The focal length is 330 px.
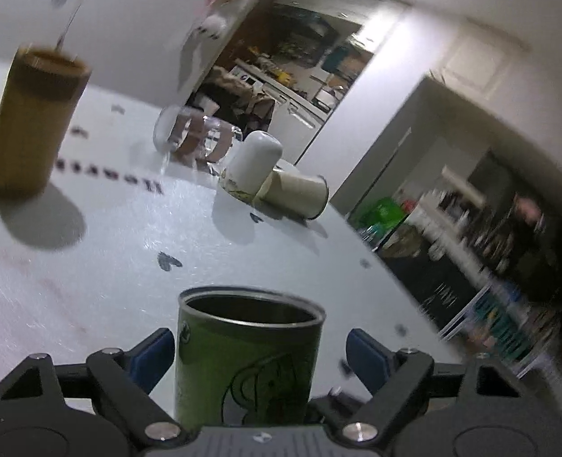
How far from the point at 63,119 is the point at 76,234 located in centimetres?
9.6

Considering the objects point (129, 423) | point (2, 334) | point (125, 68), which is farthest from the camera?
point (125, 68)

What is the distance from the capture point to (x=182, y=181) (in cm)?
43.7

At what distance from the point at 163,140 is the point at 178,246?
227 mm

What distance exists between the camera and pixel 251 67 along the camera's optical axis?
2.909m

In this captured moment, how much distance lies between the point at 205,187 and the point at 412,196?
6.495ft

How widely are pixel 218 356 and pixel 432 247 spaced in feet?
5.476

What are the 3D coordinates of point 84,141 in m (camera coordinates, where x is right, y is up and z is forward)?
(-0.249, 0.116, 0.366)

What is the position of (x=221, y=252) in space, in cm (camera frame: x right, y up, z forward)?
(-6.4, -2.5, 35.6)

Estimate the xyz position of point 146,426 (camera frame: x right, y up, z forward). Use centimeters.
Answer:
(-2.8, -4.2, 5.8)

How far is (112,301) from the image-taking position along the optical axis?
0.212 metres

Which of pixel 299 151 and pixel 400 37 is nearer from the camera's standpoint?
pixel 400 37

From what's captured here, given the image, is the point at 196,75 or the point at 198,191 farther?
the point at 196,75

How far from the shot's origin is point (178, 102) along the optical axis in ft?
4.059

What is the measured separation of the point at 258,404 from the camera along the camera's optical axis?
0.111 meters

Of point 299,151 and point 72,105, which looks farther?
point 299,151

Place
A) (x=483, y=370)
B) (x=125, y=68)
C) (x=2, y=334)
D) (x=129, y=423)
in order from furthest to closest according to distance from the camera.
(x=125, y=68) → (x=2, y=334) → (x=483, y=370) → (x=129, y=423)

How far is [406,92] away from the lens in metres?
1.732

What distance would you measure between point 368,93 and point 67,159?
1.954 m

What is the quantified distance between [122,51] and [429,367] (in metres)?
1.279

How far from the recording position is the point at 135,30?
956 millimetres

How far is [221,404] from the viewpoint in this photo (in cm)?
11.1

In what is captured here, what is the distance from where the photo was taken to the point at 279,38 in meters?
3.258
